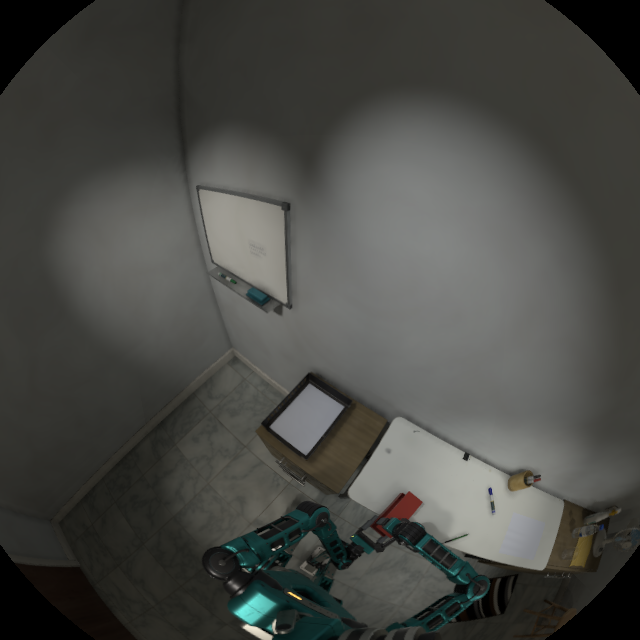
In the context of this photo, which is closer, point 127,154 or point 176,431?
point 127,154

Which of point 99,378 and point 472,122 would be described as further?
point 99,378

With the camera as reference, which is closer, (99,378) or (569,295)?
(569,295)

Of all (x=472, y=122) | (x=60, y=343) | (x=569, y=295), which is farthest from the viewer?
(x=60, y=343)

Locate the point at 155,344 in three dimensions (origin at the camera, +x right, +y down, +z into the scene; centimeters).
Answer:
(-102.4, 15.2, 121.4)

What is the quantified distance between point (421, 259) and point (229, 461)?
165.1 centimetres

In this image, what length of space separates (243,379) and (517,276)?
6.151 ft

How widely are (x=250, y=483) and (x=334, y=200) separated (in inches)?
64.84

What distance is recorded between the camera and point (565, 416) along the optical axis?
411mm

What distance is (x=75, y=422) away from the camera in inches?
30.60

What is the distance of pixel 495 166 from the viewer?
291mm

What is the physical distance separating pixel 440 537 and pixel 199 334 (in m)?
1.805

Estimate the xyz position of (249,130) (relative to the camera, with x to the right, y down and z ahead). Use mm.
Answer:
(-225, -605, 558)

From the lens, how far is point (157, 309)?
1135mm

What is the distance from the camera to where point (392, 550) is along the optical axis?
951mm

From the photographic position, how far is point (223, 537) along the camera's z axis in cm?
96.0

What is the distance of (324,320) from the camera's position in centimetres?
90.3

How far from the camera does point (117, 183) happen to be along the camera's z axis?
2.041 feet

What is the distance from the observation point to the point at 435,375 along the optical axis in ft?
2.312

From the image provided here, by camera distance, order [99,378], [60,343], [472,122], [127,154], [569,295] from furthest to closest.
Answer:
[99,378], [60,343], [127,154], [569,295], [472,122]

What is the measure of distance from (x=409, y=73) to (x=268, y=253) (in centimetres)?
74.2

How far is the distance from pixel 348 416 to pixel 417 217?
2.930ft

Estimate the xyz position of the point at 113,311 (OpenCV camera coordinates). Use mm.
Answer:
(-1064, -44, 885)
